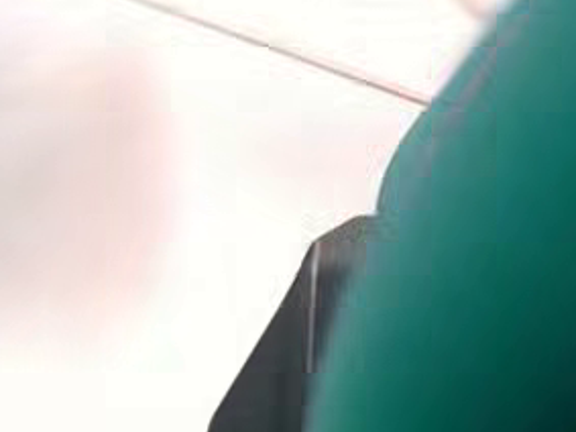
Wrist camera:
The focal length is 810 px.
Query: What's the range from the camera to pixel column 515, row 272?
a: 168 mm
b: 32 mm
c: 56 mm
d: 97 mm
Result: c: 56 mm
Query: Pixel column 314, row 306 — depth?
a: 104 mm
b: 73 mm
Result: b: 73 mm
Query: Let me know the depth of pixel column 524, row 394.
a: 30 mm
b: 56 mm
c: 107 mm
d: 16 mm
Result: b: 56 mm
Query: Straight-line distance, pixel column 570, row 188 to pixel column 306, row 337?
a: 16 mm
b: 28 mm
Result: b: 28 mm
Query: distance camera pixel column 568, row 64
a: 244 mm
b: 25 mm
c: 54 mm
d: 115 mm
Result: c: 54 mm
